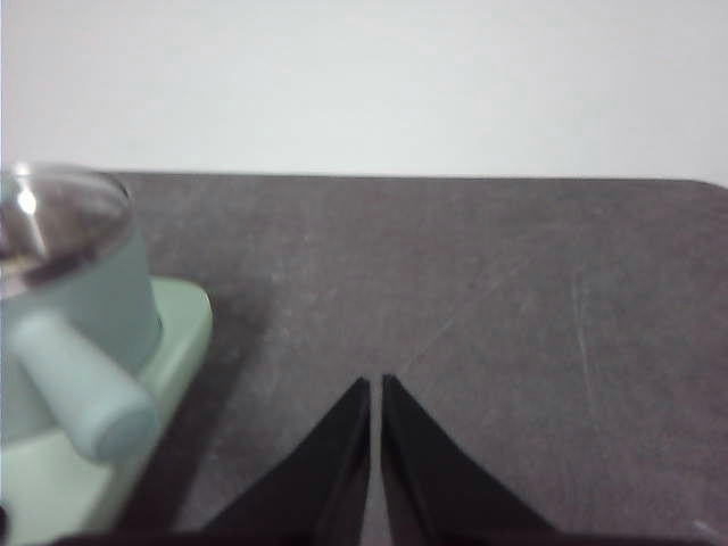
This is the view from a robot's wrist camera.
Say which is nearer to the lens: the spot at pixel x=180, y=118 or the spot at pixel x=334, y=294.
That would be the spot at pixel x=334, y=294.
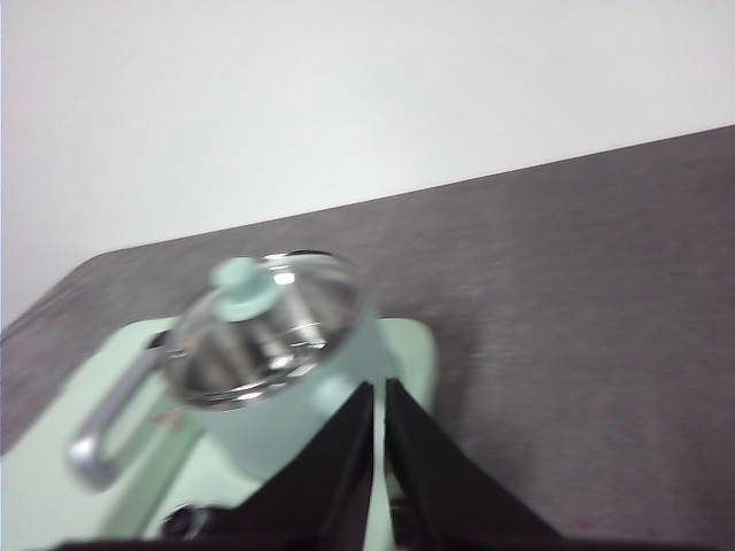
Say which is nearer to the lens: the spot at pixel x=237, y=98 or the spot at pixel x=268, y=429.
That would be the spot at pixel x=268, y=429.
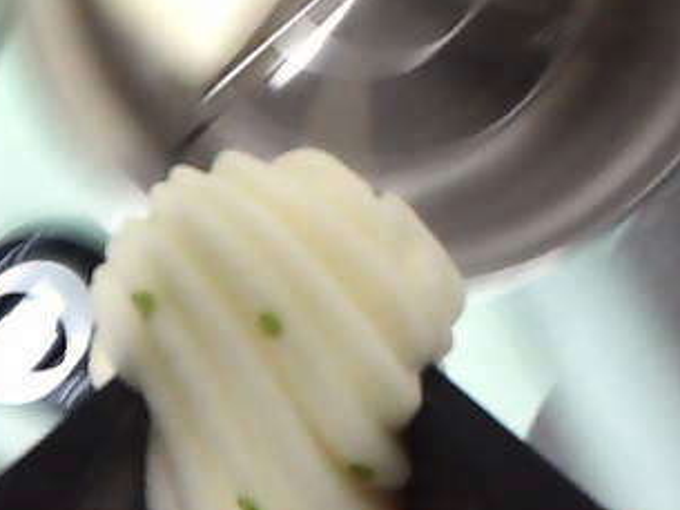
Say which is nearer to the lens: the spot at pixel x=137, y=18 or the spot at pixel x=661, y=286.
That would be the spot at pixel x=137, y=18.
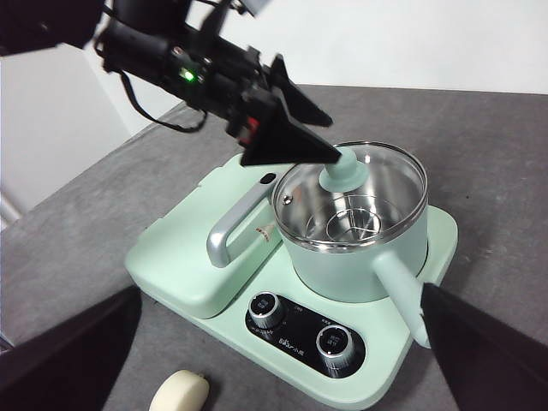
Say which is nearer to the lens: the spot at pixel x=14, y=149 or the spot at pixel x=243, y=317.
That would be the spot at pixel x=243, y=317.
